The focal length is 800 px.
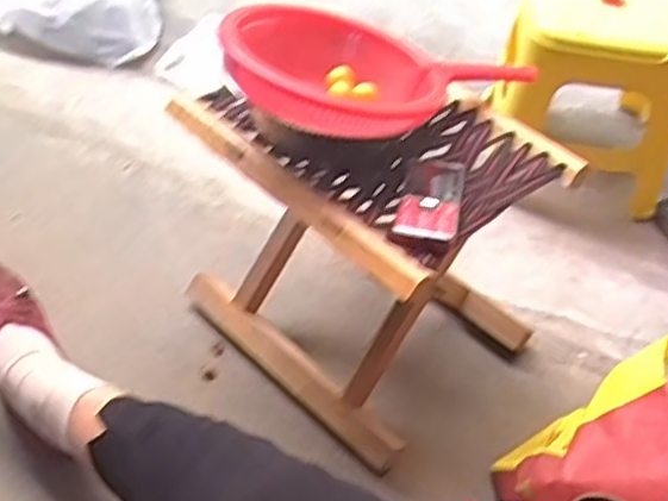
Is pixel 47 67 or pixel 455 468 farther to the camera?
pixel 47 67

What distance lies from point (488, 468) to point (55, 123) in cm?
81.8

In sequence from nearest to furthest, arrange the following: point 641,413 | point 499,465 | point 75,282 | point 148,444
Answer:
point 148,444 < point 641,413 < point 499,465 < point 75,282

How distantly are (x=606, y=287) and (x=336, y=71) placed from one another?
49.6cm

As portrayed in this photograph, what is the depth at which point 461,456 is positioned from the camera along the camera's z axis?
88.4 centimetres

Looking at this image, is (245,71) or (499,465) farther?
(499,465)

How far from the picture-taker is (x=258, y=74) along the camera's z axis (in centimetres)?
69.7

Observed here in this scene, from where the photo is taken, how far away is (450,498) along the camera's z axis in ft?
2.79

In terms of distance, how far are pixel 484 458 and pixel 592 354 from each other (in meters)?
0.21

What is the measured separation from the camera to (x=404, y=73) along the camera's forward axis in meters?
0.82

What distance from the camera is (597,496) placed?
679 millimetres

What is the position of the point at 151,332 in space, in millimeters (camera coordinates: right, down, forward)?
(-220, 99, 975)

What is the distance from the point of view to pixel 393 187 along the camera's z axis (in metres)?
0.76

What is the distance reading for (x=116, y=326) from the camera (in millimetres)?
980

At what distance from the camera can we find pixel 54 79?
1.33m

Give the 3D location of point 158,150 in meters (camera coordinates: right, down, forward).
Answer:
(-0.262, -0.150, 1.211)

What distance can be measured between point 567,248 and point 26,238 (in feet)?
2.42

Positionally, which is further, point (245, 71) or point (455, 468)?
point (455, 468)

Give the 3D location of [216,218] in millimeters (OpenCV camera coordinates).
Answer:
(-164, -45, 1123)

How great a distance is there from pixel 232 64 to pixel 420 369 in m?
0.43

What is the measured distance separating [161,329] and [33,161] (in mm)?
381

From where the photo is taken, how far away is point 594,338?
998mm

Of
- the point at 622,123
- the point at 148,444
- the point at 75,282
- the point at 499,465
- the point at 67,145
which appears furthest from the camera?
the point at 622,123
